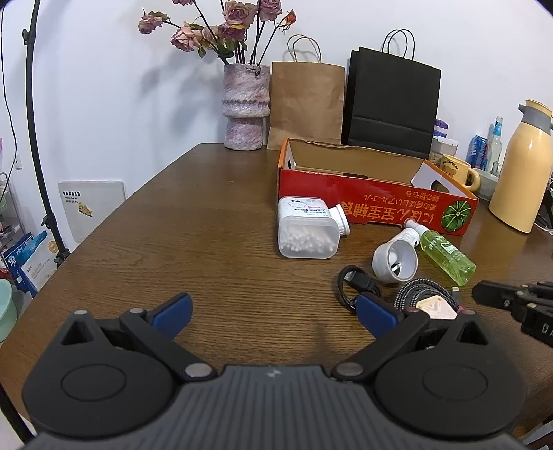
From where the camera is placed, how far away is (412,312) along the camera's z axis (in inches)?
3.64

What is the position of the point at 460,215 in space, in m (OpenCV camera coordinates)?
(0.298, -0.025, 0.337)

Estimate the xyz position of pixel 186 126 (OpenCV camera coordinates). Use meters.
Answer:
(-0.289, -0.340, 0.759)

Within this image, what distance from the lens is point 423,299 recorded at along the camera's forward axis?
193 mm

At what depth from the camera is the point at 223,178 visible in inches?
19.37

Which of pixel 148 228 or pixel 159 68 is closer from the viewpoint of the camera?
pixel 148 228

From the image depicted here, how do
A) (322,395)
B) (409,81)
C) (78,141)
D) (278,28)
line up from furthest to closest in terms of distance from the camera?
1. (78,141)
2. (278,28)
3. (409,81)
4. (322,395)

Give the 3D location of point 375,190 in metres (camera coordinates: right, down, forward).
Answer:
(0.137, -0.056, 0.331)

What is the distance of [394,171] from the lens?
0.535m

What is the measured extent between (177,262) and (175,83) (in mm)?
690

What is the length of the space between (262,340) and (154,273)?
0.443 feet

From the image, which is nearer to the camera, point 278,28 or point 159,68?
point 278,28

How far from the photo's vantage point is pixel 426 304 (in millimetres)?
182

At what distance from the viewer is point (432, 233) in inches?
11.54

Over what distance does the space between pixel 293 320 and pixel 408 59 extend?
70.4 cm

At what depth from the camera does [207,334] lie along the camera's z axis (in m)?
0.192

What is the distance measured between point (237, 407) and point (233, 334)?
0.158 meters

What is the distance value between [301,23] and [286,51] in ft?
0.347

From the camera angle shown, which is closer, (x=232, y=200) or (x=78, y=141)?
(x=232, y=200)

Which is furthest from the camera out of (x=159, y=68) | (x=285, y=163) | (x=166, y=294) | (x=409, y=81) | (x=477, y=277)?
(x=159, y=68)

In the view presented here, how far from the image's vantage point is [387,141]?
63.3 centimetres

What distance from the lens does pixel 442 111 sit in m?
0.663

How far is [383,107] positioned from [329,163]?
0.834 ft
